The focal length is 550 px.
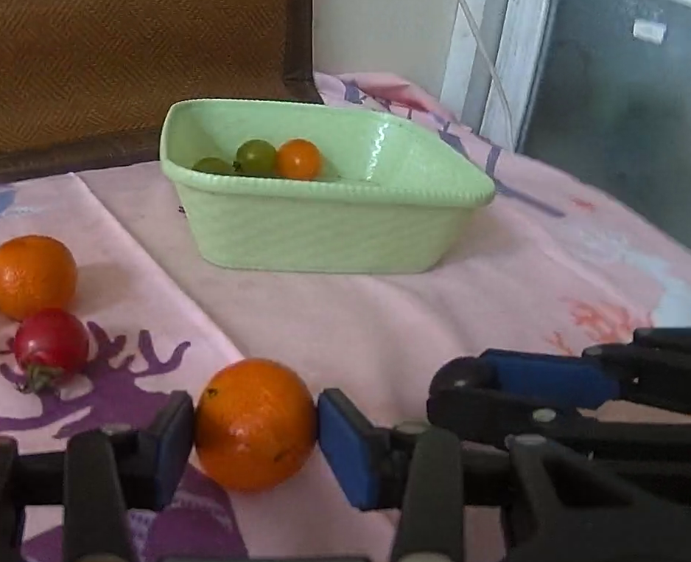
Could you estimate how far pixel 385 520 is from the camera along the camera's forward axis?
0.15 metres

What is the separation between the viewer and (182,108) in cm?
33.7

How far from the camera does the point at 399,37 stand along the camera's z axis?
62.8 centimetres

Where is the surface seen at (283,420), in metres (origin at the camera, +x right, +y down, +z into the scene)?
(-0.015, 0.035, 0.132)

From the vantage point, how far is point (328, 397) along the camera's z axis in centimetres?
13.7

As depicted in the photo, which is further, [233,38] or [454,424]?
[233,38]

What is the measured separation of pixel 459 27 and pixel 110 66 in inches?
18.33

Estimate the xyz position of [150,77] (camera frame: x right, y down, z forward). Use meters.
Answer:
(-0.169, -0.182, 0.442)

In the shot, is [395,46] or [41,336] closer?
[41,336]

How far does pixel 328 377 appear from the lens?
0.680 ft

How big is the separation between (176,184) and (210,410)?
0.13 m

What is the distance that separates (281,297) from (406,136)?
180 millimetres

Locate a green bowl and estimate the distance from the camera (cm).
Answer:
[346,231], 25.8 cm

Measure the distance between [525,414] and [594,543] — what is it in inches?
3.50

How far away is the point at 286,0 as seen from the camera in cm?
48.2

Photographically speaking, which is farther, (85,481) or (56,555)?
(56,555)

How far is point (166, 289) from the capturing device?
23.5 cm

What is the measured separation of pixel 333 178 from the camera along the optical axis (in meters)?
0.39
